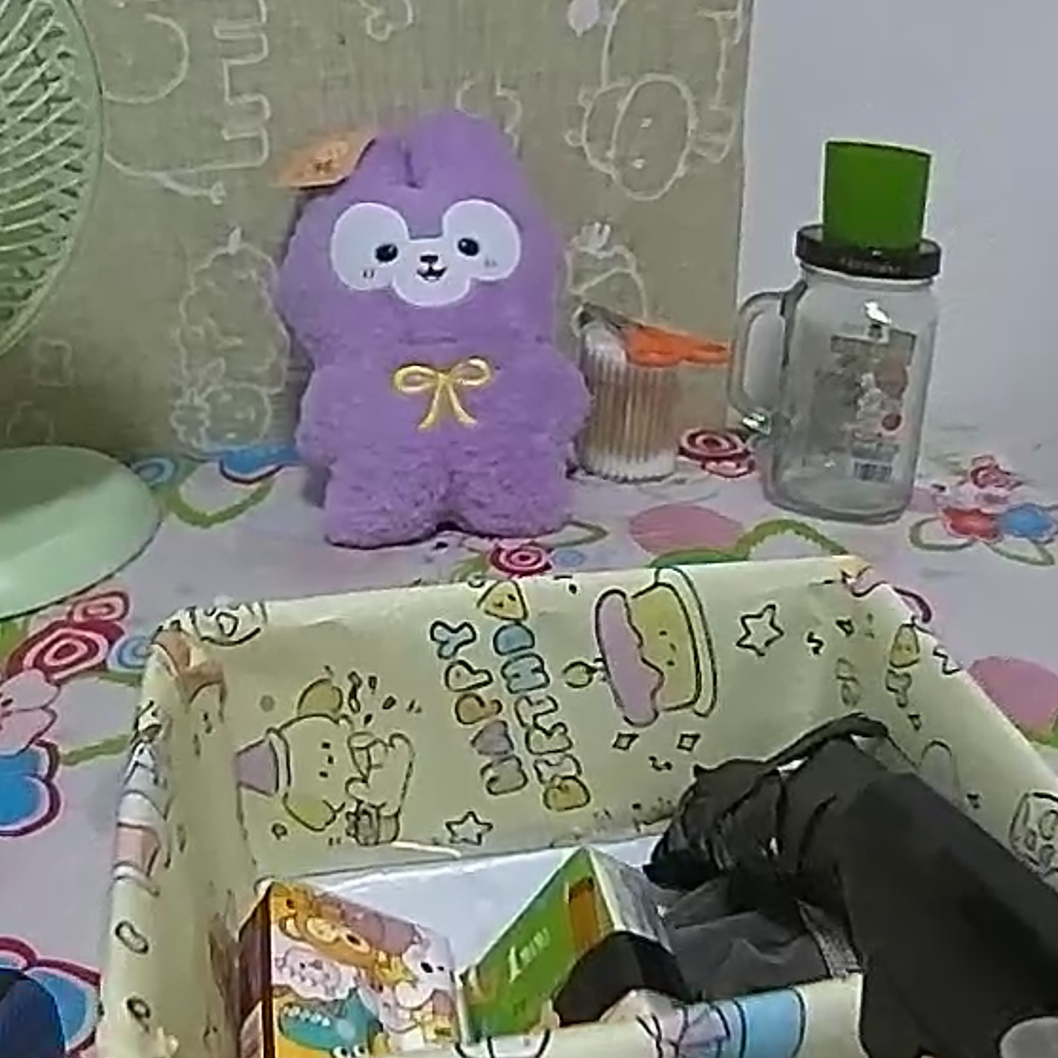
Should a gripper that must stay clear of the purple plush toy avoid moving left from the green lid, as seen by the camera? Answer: Yes
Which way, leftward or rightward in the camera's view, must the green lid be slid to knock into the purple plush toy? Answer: Leftward
